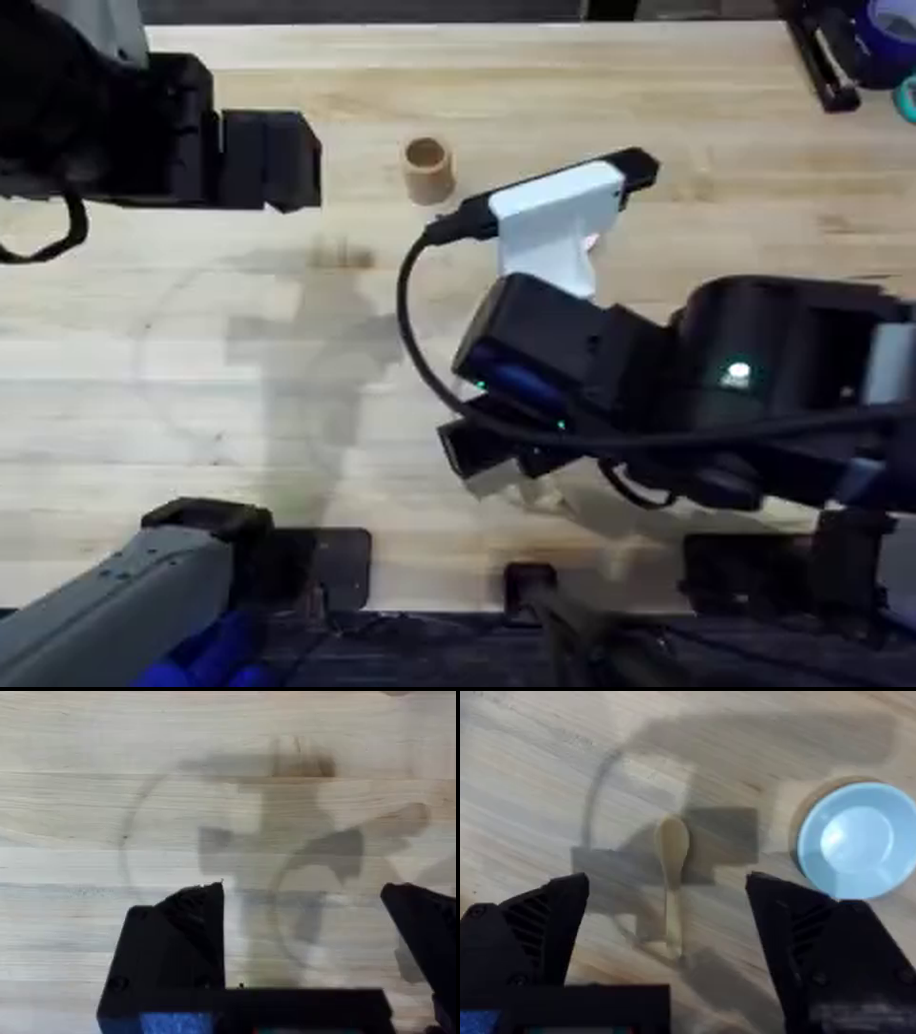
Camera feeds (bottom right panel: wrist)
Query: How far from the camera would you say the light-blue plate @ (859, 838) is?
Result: 24.2 cm
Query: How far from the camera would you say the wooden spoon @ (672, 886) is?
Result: 25.8 cm
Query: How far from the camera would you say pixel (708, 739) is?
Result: 22.8 cm
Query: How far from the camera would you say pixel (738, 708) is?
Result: 22.2 cm
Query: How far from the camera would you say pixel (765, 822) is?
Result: 24.5 cm
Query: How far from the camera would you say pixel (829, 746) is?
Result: 22.9 cm
